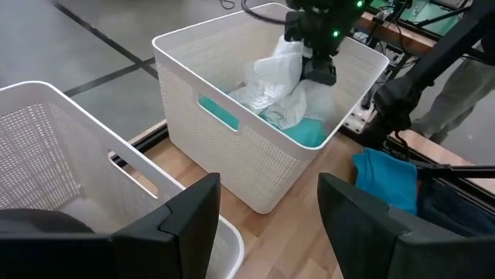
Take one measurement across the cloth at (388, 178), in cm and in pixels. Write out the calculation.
True size ~ 14.0 cm
Edges: (354, 164), (416, 190)
Apparent size = sqrt((416 - 354)**2 + (190 - 164)**2) = 67 px
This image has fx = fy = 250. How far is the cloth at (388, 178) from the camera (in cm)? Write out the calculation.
Distance = focal length * true size / apparent size = 250 * 14.0 / 67 = 52.2 cm
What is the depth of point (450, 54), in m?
0.48
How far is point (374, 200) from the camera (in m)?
0.08
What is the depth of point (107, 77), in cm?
203.1
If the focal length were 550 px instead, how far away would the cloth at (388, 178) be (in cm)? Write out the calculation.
Distance = focal length * true size / apparent size = 550 * 14.0 / 67 = 114.9 cm
